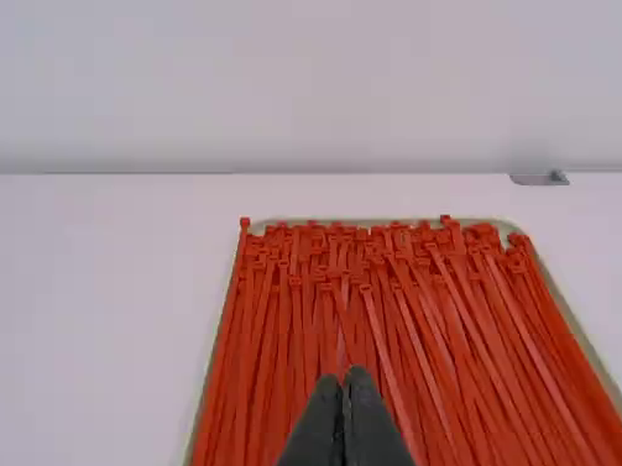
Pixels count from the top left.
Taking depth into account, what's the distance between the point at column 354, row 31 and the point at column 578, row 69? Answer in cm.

25.4 centimeters

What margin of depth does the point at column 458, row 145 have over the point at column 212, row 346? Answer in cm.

22.5 centimeters

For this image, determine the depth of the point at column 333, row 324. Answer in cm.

34.4 centimeters

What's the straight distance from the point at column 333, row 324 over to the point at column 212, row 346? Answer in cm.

8.5 centimeters

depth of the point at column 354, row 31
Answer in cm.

49.8 centimeters

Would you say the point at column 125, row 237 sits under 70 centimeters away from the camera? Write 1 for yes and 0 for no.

1

